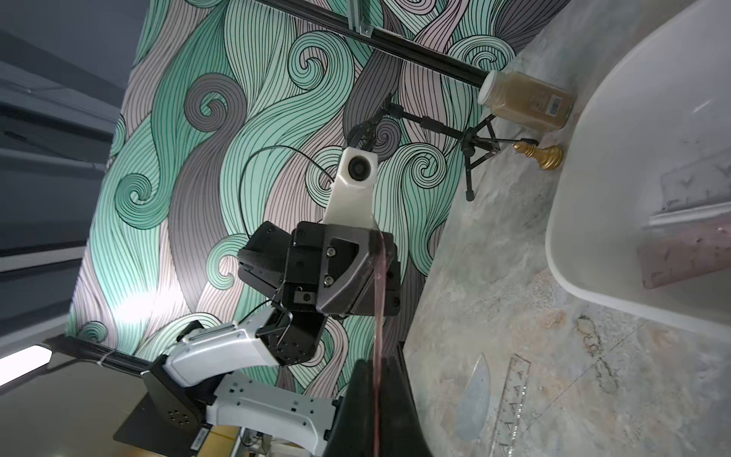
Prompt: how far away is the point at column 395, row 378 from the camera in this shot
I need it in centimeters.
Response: 8.1 centimeters.

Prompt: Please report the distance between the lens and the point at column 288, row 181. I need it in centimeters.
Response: 74.4 centimeters.

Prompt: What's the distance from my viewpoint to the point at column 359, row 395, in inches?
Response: 2.9 inches.

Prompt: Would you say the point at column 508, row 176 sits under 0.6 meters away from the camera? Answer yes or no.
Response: Yes.

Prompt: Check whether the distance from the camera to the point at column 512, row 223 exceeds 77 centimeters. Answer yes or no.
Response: No.

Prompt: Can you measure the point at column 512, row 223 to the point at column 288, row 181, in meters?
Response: 0.596 meters.

